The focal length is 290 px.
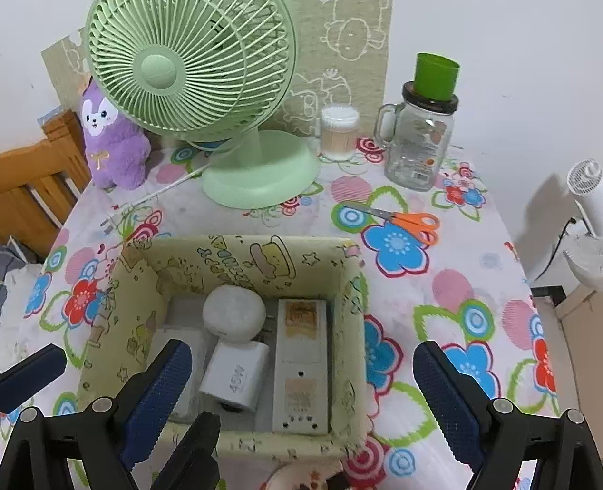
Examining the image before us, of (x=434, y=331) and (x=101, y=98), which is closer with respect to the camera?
(x=434, y=331)

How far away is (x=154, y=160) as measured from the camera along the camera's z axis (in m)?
0.476

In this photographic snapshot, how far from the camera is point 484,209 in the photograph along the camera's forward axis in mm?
371

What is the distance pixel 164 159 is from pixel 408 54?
0.447 metres

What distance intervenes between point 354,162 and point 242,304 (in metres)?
0.295

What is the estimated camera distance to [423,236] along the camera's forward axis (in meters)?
0.343

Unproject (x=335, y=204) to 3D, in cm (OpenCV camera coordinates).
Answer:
(4.4, -5.3, 37.9)

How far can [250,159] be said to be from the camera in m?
0.392

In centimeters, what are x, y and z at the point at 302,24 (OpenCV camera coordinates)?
(0.2, -32.0, 33.5)

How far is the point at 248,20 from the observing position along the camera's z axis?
16.5 cm

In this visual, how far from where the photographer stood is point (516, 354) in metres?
0.241

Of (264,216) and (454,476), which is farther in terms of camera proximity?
(264,216)

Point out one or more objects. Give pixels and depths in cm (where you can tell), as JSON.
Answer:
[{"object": "cream box", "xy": [347, 332], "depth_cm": 18.4}, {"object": "flowered table", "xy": [485, 270], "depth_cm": 30.8}, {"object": "glass jar", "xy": [421, 147]}, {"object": "green cup", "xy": [435, 75], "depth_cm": 26.6}, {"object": "long white strip", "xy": [302, 366], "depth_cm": 22.7}, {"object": "green fan", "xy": [190, 66], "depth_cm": 19.0}]

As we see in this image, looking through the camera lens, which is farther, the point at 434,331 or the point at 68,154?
the point at 68,154

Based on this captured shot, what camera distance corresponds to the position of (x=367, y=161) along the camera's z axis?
43.5 cm

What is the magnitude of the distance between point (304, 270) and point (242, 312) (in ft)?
0.203

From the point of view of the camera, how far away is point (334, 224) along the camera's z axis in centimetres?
35.7

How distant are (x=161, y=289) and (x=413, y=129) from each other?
13.37 inches
